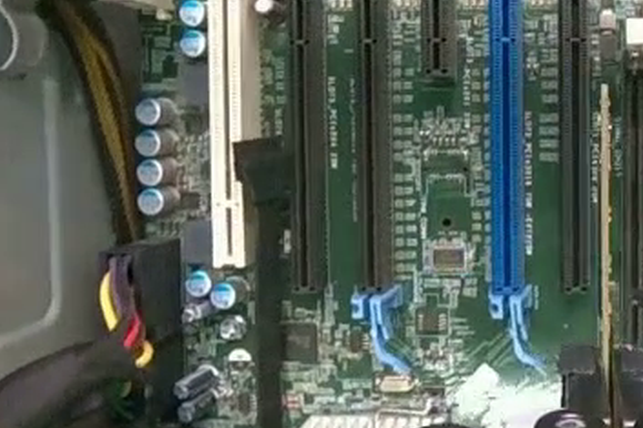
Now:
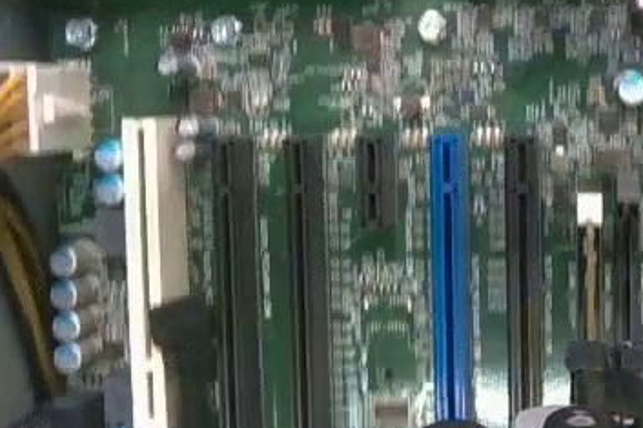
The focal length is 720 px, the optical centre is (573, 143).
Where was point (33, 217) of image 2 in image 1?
[122, 68]
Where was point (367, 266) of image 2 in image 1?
[427, 121]
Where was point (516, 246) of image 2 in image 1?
[569, 93]
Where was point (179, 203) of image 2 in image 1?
[256, 55]
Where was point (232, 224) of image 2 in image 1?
[305, 77]
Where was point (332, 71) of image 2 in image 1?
out of view
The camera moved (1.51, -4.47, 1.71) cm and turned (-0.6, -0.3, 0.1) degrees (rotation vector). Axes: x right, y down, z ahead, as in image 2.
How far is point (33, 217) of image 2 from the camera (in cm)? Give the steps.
Match in image 1: (122, 68)
Lens distortion: too large to triangulate
Estimated depth ≈ 19.6 cm
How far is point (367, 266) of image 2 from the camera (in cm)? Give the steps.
Match in image 1: (427, 121)
Lens distortion: small
With the camera's turn undone = (427, 121) rotated by (0.6, 0.3, -0.1) degrees = (431, 114)
Parallax in y = 114 - 266 = -152 px
Pixels from centre = 114 - 143 = -29 px
Depth = (focal length · move down - pixels from centre · move ahead) / parallax = (720 · (-4.47) - (-29) · 1.71) / (-152) = (-3218.4 - (-49.59)) / (-152) = -3168.81 / (-152) = 20.8 cm
